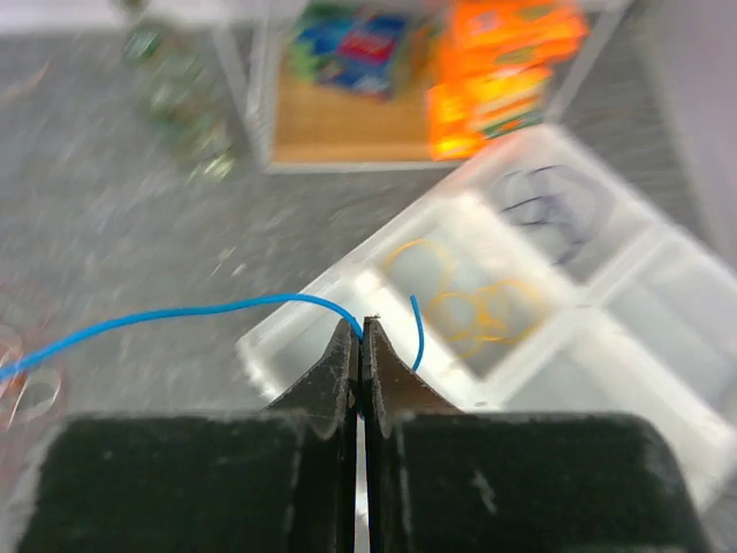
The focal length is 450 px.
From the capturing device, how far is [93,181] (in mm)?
508

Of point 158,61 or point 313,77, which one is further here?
point 313,77

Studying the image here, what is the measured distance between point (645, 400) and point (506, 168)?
0.26 metres

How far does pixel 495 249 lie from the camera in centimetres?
40.5

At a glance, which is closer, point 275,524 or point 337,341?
point 275,524

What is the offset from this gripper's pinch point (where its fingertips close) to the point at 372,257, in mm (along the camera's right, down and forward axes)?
(8, -37, 277)

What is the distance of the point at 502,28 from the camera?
1.259ft

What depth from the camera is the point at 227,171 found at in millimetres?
506

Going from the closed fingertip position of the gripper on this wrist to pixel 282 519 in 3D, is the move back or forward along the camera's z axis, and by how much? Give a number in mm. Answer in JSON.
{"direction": "back", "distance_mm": 117}

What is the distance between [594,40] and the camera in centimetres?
58.0

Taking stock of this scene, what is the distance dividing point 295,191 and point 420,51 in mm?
209

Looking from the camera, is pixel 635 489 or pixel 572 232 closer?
pixel 635 489

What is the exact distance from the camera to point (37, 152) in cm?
52.3

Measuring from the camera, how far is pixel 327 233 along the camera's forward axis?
1.586 ft

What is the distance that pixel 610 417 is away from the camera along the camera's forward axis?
3.5 cm

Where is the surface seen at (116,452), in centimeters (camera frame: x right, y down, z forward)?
(-1.8, 1.3, 3.3)

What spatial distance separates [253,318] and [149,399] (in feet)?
0.40

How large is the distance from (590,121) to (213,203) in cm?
45.2

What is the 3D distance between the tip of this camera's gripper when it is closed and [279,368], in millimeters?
299

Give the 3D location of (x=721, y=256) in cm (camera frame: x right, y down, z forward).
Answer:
(40.6, -2.4, 50.9)

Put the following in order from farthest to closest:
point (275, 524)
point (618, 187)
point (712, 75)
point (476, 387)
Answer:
point (712, 75), point (618, 187), point (476, 387), point (275, 524)

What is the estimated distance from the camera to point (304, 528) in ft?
0.14

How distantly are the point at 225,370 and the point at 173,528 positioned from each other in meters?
0.43

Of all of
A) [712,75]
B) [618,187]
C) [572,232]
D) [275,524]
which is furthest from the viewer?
[712,75]

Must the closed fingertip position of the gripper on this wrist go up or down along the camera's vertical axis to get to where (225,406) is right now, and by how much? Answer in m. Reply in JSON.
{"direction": "down", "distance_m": 0.103}

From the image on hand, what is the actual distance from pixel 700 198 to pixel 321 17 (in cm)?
48.4

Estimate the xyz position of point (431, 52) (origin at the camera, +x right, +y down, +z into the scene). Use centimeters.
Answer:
(7.0, -24.2, 48.2)
